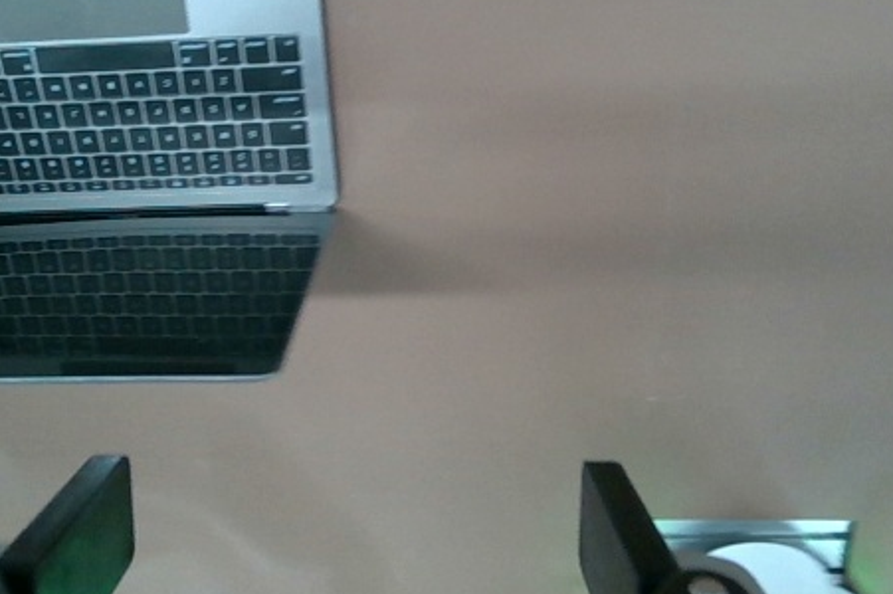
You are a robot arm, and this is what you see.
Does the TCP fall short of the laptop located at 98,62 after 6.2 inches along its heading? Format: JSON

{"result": true}

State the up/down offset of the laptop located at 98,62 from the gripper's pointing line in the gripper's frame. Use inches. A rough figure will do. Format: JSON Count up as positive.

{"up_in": 4}

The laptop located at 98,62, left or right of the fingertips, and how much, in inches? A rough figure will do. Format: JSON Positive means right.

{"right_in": -8}

